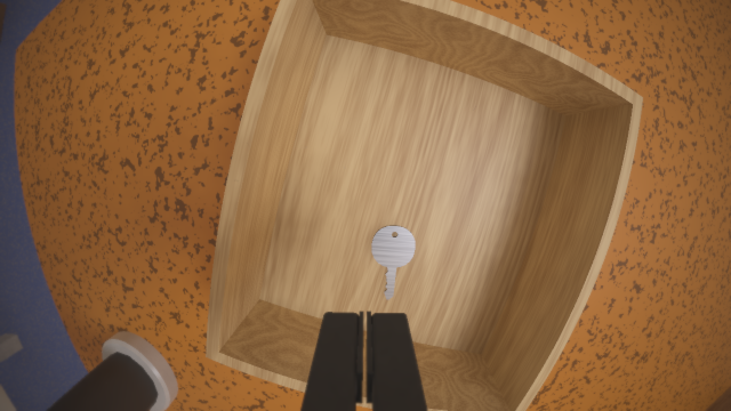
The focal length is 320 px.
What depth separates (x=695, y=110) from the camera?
0.589 feet

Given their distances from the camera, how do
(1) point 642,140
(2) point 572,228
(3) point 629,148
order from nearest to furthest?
(3) point 629,148 → (2) point 572,228 → (1) point 642,140

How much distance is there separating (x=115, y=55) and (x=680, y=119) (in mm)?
511

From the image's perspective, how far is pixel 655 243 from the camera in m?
0.201

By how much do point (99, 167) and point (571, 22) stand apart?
405 mm

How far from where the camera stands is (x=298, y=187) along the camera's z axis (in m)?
0.201

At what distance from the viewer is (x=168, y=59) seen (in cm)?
19.1

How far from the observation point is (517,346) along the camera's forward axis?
0.173 metres

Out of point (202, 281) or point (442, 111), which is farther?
point (202, 281)

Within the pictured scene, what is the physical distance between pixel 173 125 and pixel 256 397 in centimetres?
23.7

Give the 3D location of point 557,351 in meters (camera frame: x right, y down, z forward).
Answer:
(0.106, 0.080, 0.139)

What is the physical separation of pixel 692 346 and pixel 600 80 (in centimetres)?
40.5

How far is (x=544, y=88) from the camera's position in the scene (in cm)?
15.7

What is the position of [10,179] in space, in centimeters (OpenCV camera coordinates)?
(-194.5, -14.1, 93.4)

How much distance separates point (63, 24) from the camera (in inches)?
7.25

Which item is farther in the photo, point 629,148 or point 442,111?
point 442,111

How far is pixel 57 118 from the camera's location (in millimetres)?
200
